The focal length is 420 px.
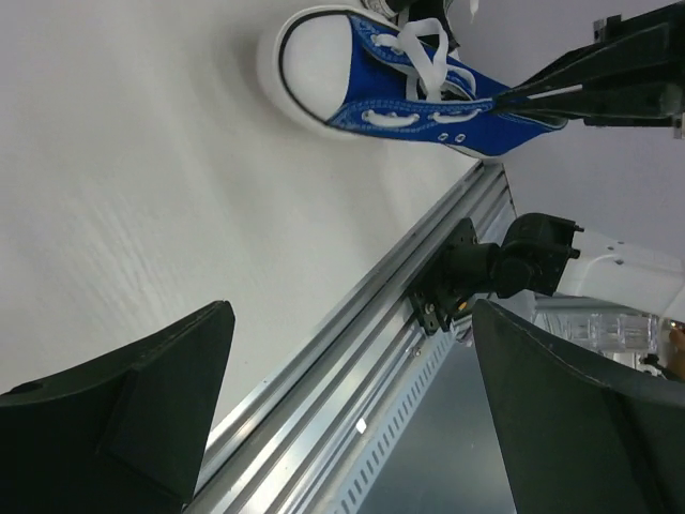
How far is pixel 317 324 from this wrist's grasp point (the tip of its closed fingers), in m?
0.22

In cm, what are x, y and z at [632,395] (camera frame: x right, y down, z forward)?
(4.5, 2.2, 6.6)

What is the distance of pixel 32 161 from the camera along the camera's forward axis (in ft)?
0.69

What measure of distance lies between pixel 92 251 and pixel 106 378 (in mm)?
177

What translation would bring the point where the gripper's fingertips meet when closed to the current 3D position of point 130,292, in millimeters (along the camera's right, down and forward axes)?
(-128, 1, 92)

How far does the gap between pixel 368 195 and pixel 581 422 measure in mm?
369

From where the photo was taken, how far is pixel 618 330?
82.1 cm

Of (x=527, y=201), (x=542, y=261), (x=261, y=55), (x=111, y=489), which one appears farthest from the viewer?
(x=527, y=201)

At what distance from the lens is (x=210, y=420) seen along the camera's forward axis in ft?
0.42

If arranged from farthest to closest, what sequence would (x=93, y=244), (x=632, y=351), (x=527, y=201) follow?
(x=632, y=351) → (x=527, y=201) → (x=93, y=244)

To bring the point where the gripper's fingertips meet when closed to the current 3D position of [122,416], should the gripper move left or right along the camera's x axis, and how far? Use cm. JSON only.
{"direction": "left", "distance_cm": 4.4}

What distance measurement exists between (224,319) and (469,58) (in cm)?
69.9

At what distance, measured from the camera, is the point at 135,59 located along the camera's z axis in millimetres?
253

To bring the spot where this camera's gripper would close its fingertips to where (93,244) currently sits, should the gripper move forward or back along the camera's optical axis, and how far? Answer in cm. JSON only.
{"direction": "forward", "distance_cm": 7.9}

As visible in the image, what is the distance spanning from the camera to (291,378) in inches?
13.15

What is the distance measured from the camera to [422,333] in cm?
49.2

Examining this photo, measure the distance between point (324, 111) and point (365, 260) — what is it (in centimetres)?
17.1

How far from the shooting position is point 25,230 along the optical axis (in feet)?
0.67

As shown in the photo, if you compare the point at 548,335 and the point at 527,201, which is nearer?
the point at 548,335

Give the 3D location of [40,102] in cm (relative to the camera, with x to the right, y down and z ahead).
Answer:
(-15.9, -8.0, 21.3)

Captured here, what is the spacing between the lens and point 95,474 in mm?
72

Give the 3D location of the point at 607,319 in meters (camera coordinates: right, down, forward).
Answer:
(0.515, 0.123, 0.822)

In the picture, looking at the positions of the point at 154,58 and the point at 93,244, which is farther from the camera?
the point at 154,58

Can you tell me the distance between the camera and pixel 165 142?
0.868 ft

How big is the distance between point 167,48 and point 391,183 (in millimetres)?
265

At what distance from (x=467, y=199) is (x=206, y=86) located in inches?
17.46

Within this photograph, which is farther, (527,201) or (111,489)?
(527,201)
